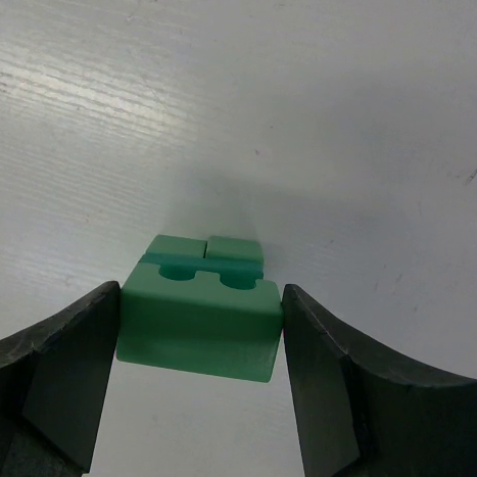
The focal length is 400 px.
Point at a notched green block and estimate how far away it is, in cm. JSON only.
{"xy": [188, 323], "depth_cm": 14.3}
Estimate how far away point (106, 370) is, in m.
0.130
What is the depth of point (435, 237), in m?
0.224
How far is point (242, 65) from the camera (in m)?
0.203
